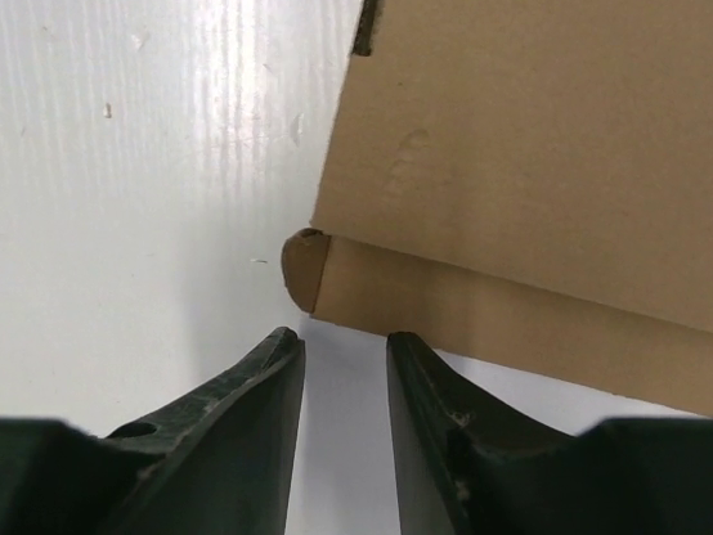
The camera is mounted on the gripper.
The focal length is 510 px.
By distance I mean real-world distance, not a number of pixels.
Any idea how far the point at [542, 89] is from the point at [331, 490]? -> 15cm
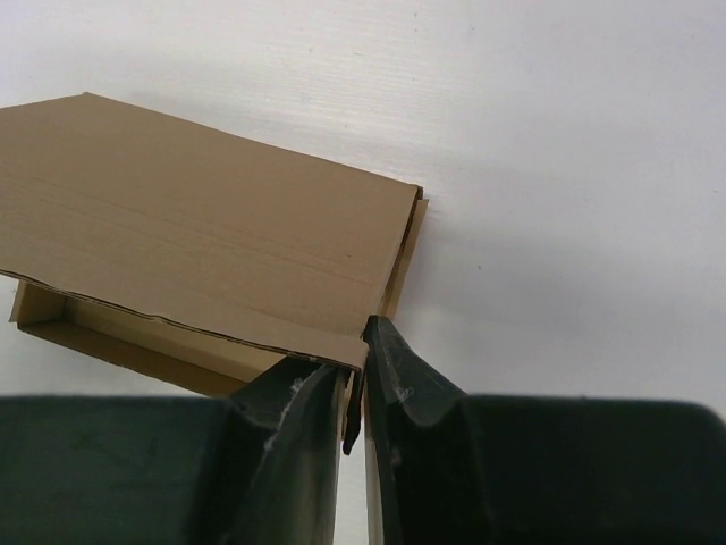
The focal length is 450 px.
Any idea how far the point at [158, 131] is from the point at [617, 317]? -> 27cm
